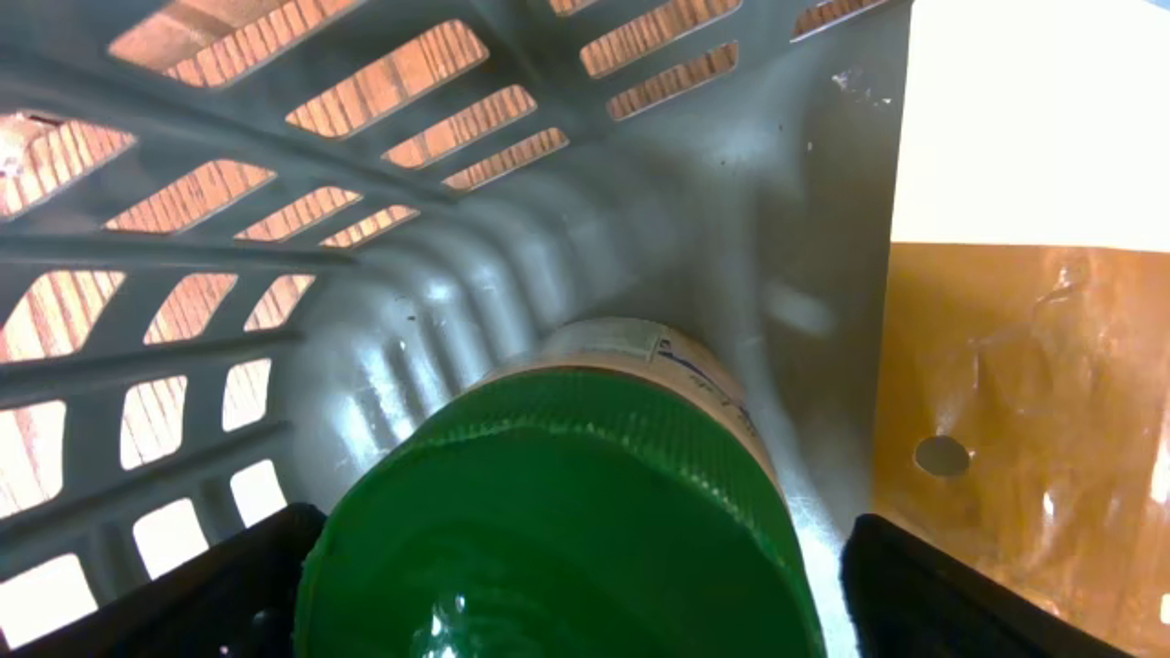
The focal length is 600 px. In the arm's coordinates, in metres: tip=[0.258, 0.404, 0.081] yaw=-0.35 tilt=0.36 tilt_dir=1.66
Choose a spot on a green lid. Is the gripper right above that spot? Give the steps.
Green lid: pixel (567, 529)
Where the gripper would land: (581, 540)
Error right in the image ≈ 0.003 m
Error up in the image ≈ 0.016 m
Image right, in the arm's axes = (cos(yaw), sin(yaw)) = (cos(-0.35), sin(-0.35)) = (0.939, -0.343)
Image up, in the arm's axes = (-sin(yaw), cos(yaw)) = (0.343, 0.939)
Move = error right × image right + error up × image up = 0.003 × (0.939, -0.343) + 0.016 × (0.343, 0.939) = (0.008, 0.014) m
New position = tip + move = (0.258, 0.404) + (0.008, 0.014) = (0.266, 0.418) m
Length of the move = √(0.008² + 0.014²) = 0.016 m
Lined up (within 0.02 m)? 0.016 < 0.02, so yes
